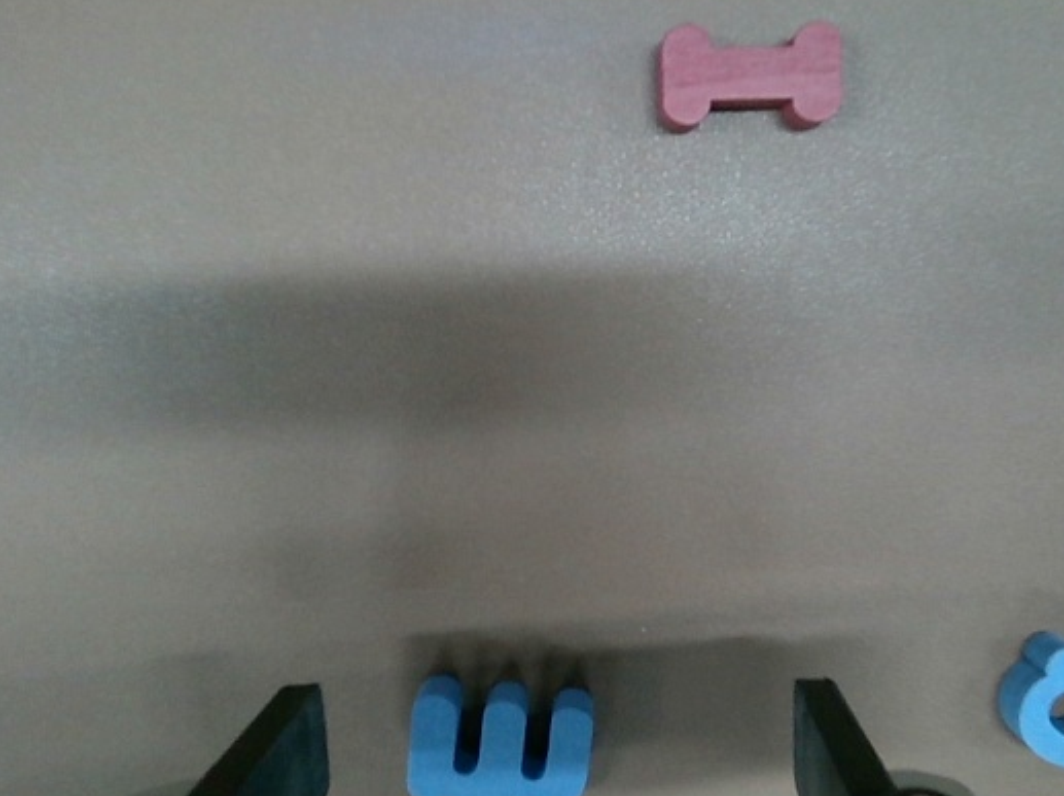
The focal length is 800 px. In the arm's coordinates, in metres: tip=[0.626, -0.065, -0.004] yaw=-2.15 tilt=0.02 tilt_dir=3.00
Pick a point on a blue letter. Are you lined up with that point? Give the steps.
Blue letter: at (501, 743)
Going straight down, the gripper lands at: (561, 693)
Gap right in the image ≈ -0.011 m
Gap up in the image ≈ -0.006 m
Image right, in the arm's axes = (cos(yaw), sin(yaw)) = (cos(-2.15), sin(-2.15)) = (-0.547, -0.837)
Image up, in the arm's axes = (-sin(yaw), cos(yaw)) = (0.837, -0.547)
Move = gap right × image right + gap up × image up = -0.011 × (-0.547, -0.837) + (-0.006) × (0.837, -0.547) = (0.001, 0.012) m
Goal = tip + move = (0.626, -0.065) + (0.001, 0.012) = (0.627, -0.053) m
Length of the move = √(0.001² + 0.012²) = 0.012 m
Lined up (within 0.02 m)? 0.012 < 0.02, so yes
